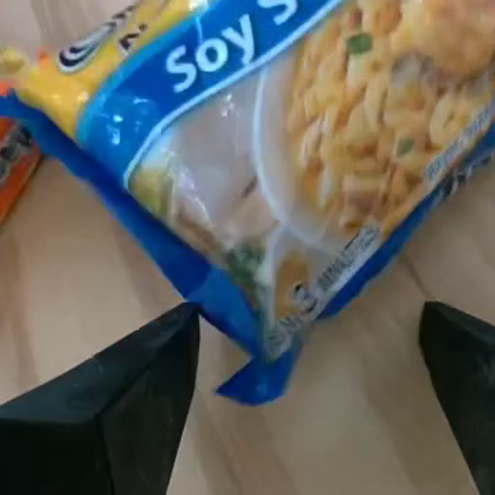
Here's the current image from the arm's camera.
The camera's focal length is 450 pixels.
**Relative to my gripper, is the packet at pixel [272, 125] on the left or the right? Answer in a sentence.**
In the photo, the packet at pixel [272, 125] is found to the left of the gripper.

